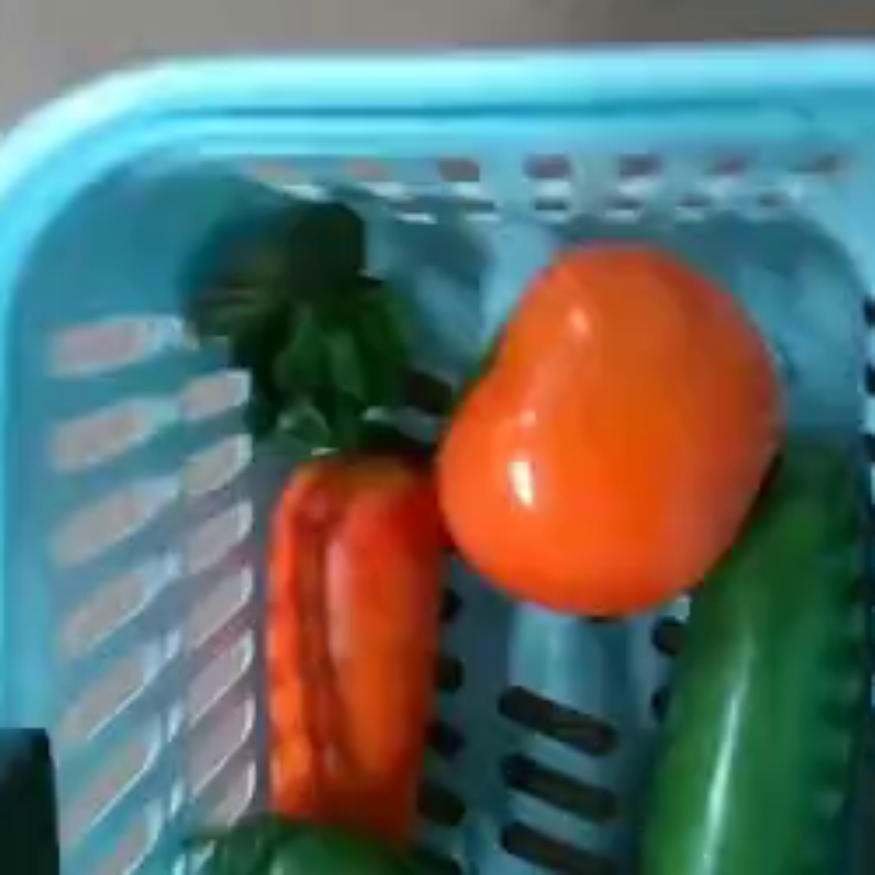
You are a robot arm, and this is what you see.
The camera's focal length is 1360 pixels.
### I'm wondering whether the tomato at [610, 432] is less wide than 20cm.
Yep.

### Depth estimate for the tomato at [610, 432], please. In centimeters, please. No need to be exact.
Approximately 28cm.

